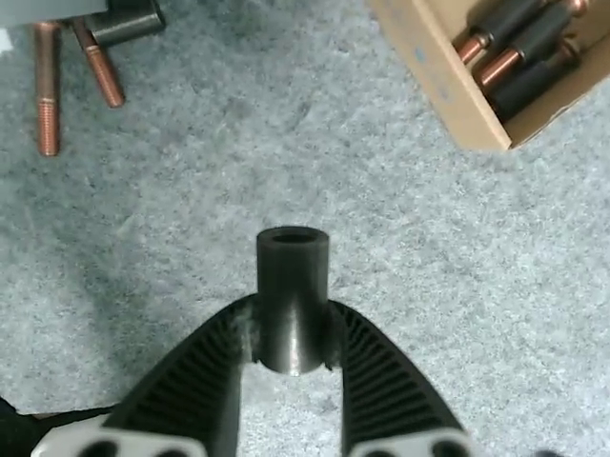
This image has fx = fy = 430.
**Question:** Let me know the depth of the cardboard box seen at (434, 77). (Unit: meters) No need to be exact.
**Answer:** Around 0.22 m

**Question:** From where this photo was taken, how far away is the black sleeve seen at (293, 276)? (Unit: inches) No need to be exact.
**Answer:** Around 4 in

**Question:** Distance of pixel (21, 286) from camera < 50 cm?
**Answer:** Yes

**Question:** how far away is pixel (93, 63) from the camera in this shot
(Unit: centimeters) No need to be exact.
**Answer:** Around 22 cm

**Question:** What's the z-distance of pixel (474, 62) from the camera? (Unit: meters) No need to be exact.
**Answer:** Around 0.24 m

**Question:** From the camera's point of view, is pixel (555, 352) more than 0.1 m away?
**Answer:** Yes

